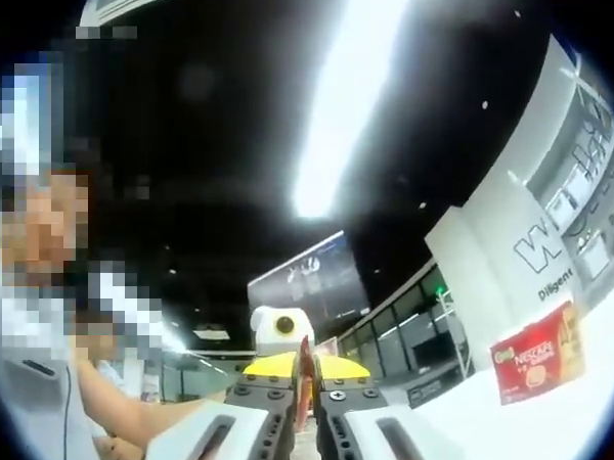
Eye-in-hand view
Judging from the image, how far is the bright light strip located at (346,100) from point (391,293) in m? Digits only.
3.67

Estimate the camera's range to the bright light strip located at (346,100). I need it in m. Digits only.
1.41

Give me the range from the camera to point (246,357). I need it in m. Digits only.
4.45

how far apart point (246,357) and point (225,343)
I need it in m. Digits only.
0.61

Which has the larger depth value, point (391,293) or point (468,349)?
point (391,293)

